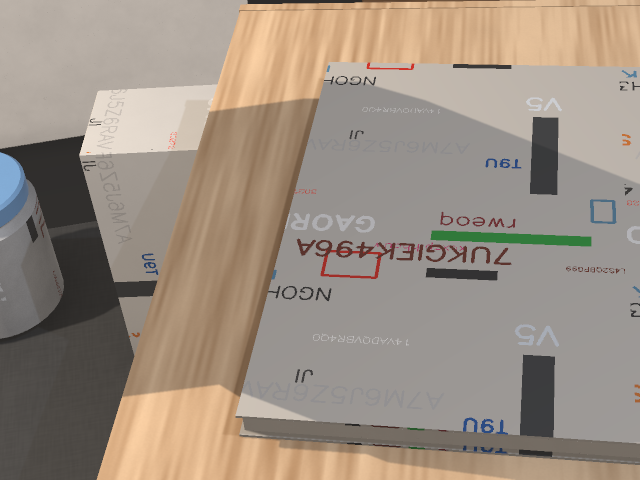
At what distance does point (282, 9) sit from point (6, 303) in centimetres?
29.4

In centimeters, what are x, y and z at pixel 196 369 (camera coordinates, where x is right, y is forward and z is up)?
(-4.3, 41.8, -4.5)

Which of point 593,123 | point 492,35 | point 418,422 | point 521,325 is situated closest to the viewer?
point 418,422

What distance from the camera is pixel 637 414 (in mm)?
374

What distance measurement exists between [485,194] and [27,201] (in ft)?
1.267

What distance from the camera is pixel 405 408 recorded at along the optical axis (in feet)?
1.258

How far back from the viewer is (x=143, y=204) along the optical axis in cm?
66.7

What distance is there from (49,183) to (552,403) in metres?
1.696

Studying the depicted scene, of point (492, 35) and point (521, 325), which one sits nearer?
point (521, 325)

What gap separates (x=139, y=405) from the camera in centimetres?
40.8

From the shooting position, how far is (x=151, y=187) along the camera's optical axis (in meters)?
0.659

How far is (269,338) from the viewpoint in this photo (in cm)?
41.2

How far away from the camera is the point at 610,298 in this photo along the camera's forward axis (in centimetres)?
41.2

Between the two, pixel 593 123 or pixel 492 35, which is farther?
pixel 492 35

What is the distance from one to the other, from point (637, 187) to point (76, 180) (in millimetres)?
1622

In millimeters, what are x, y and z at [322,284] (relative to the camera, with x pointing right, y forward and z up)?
(1, 429, -16)

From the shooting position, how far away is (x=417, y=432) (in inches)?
15.03

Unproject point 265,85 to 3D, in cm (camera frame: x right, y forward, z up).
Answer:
(-2.5, 54.5, 7.0)

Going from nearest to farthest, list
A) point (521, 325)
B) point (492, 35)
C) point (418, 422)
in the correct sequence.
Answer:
point (418, 422), point (521, 325), point (492, 35)

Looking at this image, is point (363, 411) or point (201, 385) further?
point (201, 385)

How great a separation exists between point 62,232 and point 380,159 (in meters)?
0.439

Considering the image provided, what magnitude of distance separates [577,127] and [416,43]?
0.348 feet

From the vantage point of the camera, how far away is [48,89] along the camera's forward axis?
200.3 cm
